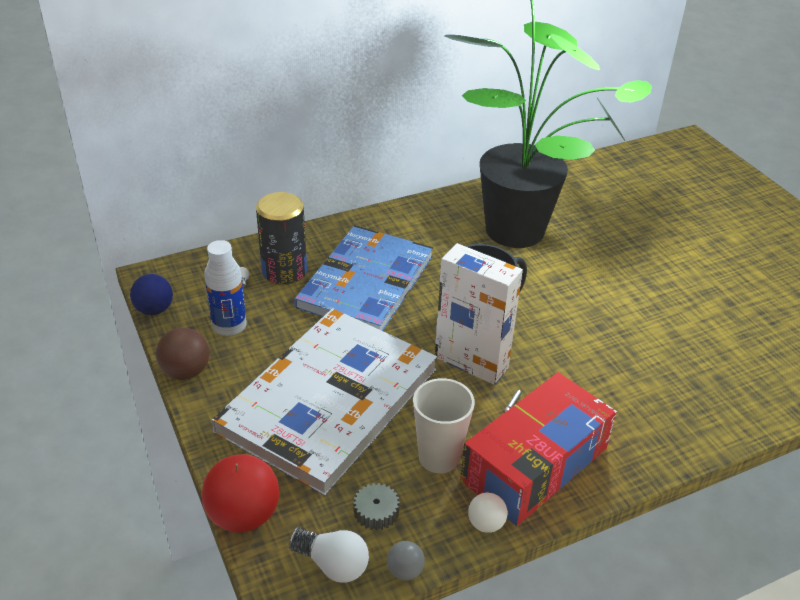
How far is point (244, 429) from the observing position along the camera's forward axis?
3.559 feet

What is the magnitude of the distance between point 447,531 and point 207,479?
0.27 meters

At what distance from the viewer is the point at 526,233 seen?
1384 mm

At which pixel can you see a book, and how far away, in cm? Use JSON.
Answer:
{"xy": [325, 399], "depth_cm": 112.5}

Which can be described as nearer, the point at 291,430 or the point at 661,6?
the point at 291,430

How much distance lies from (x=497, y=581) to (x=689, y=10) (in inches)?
129.44

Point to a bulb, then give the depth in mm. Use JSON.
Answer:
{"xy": [333, 552], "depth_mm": 932}

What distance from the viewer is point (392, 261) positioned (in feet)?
4.42

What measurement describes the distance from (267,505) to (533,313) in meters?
0.50

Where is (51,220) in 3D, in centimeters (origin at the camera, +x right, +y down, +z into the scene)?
(-112.1, -25.6, 294.3)

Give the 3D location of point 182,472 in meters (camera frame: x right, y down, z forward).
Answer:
(-0.438, 0.348, 1.843)

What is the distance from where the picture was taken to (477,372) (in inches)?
46.77

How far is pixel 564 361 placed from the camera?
1.22 metres

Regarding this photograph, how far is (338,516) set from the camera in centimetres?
102.3

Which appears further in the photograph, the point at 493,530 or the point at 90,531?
the point at 90,531

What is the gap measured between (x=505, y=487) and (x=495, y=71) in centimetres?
82.8

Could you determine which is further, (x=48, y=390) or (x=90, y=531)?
(x=48, y=390)

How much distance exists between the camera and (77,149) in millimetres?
1326

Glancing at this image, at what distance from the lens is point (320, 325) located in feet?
4.02
